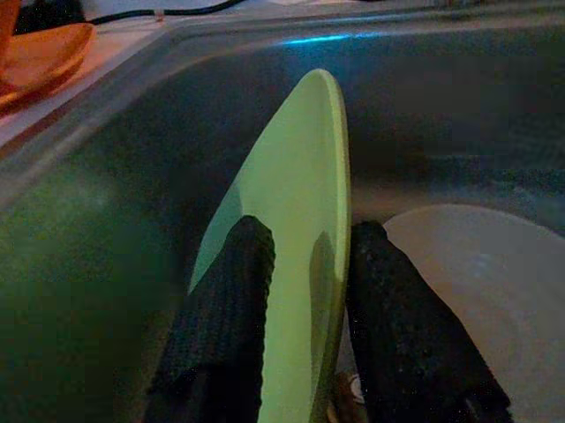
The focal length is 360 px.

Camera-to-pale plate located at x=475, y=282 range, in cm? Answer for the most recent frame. 29.6 centimetres
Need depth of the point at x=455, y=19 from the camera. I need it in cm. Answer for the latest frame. 25.9 centimetres
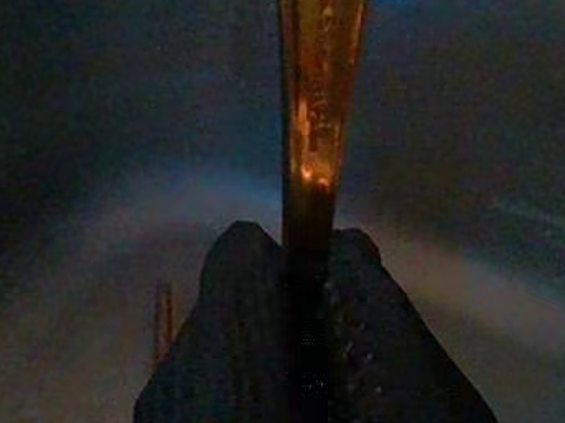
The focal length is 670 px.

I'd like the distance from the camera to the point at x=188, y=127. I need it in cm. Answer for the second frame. 31.7 centimetres
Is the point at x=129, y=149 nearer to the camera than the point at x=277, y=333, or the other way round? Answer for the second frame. the point at x=277, y=333
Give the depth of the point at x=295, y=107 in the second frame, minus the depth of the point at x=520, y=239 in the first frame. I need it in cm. -23.0 centimetres
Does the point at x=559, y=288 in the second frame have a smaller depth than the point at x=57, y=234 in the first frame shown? no
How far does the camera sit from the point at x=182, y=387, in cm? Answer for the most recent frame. 6.5 centimetres
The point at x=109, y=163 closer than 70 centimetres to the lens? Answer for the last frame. yes
